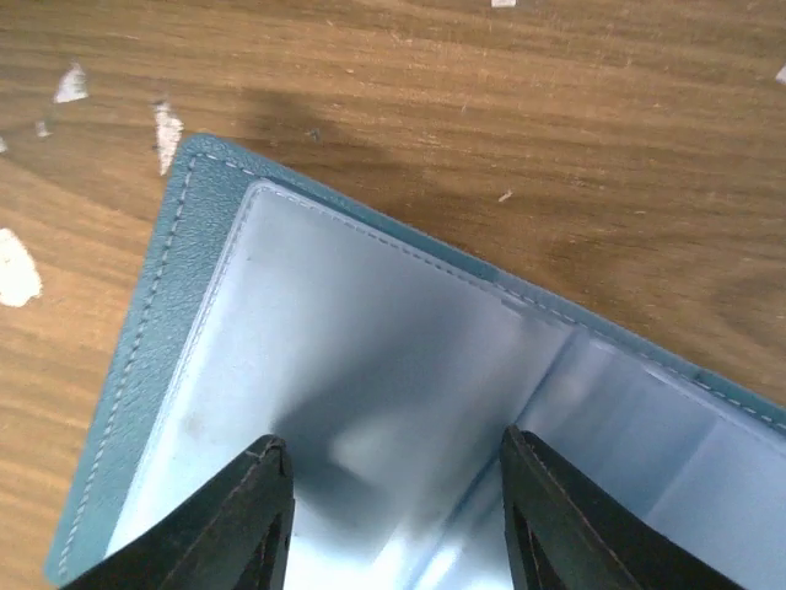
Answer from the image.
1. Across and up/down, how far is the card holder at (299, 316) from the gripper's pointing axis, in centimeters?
left: 1.9; up: 2.7
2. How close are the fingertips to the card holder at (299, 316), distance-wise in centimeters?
3.5
